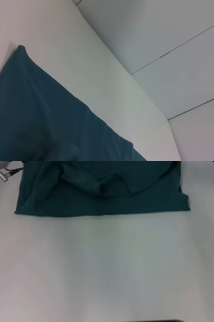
<question>How far back from the lens is the shirt @ [40, 114]?
a. 9 centimeters b. 17 centimeters c. 4 centimeters d. 33 centimeters</question>
<answer>d</answer>
<question>what is distance between the spot at [205, 50] and the shirt @ [40, 114]
a. 79 centimeters b. 37 centimeters c. 17 centimeters</question>
<answer>a</answer>
<question>Estimate depth: the spot at [31, 60].
a. 38 centimeters b. 18 centimeters c. 80 centimeters d. 8 centimeters</question>
<answer>a</answer>
<question>The spot at [111, 143] is how far from the camera?
a. 25 centimeters b. 88 centimeters c. 165 centimeters d. 47 centimeters</question>
<answer>d</answer>
<question>Please estimate how far the spot at [135, 90] lies from the spot at [31, 60].
a. 123 centimeters b. 85 centimeters c. 59 centimeters</question>
<answer>c</answer>
<question>What distance separates the spot at [173, 126] from the camera?
a. 112 centimeters b. 54 centimeters c. 231 centimeters</question>
<answer>a</answer>
<question>Let me know the depth of the spot at [205, 50].
a. 55 centimeters b. 88 centimeters c. 143 centimeters d. 34 centimeters</question>
<answer>b</answer>
<question>the camera and the spot at [74, 20] less than 40 centimeters apart?
a. No b. Yes</question>
<answer>a</answer>
